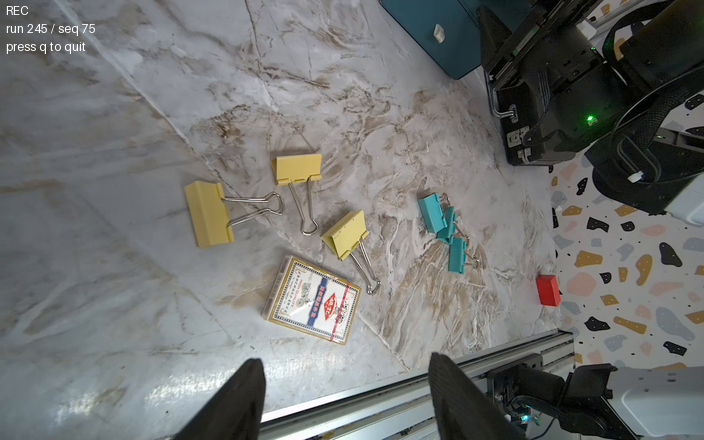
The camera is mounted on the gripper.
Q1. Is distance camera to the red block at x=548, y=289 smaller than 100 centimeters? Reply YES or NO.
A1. YES

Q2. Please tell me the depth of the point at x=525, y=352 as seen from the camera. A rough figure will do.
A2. around 49 centimeters

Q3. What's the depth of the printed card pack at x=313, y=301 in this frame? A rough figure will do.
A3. around 24 centimeters

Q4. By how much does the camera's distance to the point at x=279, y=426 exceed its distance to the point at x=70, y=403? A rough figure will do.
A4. around 7 centimeters

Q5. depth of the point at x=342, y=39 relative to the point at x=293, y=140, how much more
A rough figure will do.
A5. around 5 centimeters

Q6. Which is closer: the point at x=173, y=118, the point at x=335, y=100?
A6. the point at x=173, y=118

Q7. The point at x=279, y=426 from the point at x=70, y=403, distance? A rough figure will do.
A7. around 15 centimeters

